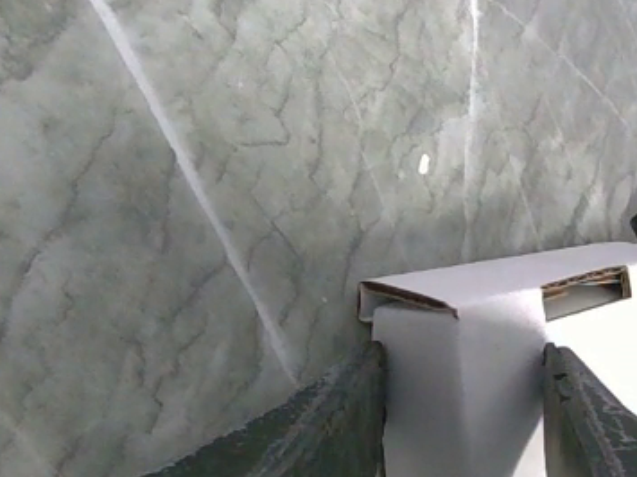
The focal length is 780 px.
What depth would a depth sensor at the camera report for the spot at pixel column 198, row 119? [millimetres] 136 mm.
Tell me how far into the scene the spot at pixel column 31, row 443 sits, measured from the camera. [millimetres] 120 mm.
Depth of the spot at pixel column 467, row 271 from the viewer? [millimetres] 156 mm.
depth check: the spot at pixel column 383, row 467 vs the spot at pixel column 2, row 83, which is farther The spot at pixel column 383, row 467.
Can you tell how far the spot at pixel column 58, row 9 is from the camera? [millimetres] 125 mm.
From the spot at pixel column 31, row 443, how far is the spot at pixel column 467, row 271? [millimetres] 82 mm.
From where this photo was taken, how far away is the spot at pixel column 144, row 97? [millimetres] 131 mm.
